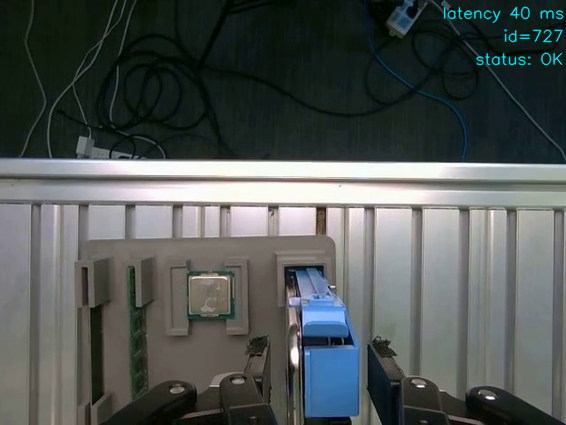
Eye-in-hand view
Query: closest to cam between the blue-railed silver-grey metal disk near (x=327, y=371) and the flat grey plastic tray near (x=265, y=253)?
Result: In the depth comparison of the blue-railed silver-grey metal disk near (x=327, y=371) and the flat grey plastic tray near (x=265, y=253), the closer one is the blue-railed silver-grey metal disk.
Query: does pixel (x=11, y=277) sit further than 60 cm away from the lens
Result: No
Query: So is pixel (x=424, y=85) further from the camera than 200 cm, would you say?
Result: No
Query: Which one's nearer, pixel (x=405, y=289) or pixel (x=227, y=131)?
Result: Looking at pixel (x=405, y=289) and pixel (x=227, y=131), the camera sits closer to pixel (x=405, y=289).
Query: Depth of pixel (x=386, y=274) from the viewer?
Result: The camera is separated from pixel (x=386, y=274) by 28.9 cm.
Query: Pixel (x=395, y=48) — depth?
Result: The range from the camera to pixel (x=395, y=48) is 111.2 cm.
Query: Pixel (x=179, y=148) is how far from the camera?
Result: In camera coordinates, pixel (x=179, y=148) has a depth of 112.2 cm.
